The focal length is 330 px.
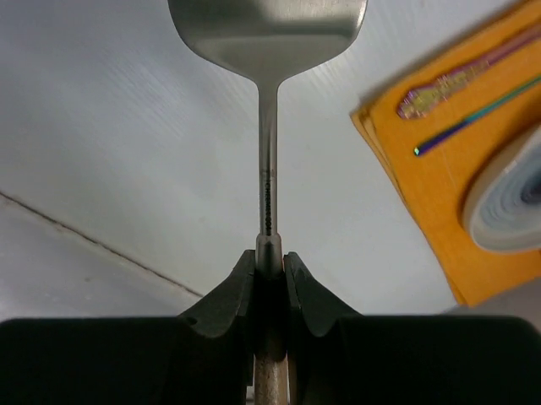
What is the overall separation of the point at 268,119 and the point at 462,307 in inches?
22.11

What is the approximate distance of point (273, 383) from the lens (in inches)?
4.20

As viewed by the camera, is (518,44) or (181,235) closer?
(518,44)

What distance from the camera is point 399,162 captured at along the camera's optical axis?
0.283 metres

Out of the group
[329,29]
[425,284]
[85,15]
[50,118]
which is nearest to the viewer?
[329,29]

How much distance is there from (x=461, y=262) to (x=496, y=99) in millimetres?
228

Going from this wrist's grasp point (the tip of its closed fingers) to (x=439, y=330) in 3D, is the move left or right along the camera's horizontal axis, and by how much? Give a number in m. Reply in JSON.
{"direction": "right", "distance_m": 0.019}

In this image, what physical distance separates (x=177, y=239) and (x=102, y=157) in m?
0.102

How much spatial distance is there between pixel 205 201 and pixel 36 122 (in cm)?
12.7

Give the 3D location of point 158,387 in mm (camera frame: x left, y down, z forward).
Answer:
(11, 17, 31)

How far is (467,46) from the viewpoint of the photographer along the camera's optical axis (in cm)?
22.1

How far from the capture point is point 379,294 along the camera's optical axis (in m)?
0.453

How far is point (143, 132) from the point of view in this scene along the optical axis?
0.744 ft

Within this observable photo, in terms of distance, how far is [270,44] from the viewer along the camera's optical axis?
0.341 feet

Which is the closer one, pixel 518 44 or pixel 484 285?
pixel 518 44

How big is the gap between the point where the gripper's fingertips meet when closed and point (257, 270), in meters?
0.034

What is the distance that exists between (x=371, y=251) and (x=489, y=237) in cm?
12.9

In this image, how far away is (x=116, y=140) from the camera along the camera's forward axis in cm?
22.8

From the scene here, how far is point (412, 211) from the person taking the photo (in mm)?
331

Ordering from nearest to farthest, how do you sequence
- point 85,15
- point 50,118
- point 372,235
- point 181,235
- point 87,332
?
point 87,332
point 85,15
point 50,118
point 181,235
point 372,235

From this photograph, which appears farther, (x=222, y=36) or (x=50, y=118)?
(x=50, y=118)

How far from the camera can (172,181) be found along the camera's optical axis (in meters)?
0.261

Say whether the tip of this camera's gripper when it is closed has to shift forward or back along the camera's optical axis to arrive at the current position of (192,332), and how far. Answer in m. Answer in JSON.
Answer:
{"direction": "back", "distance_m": 0.108}

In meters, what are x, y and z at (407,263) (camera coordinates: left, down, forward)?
(-0.162, 0.071, 0.410)

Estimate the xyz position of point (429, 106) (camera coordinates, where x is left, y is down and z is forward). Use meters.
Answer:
(-0.115, -0.075, 0.248)

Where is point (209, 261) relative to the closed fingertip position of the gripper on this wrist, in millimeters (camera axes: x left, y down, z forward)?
(66, 35, 189)

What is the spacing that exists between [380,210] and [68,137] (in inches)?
10.65
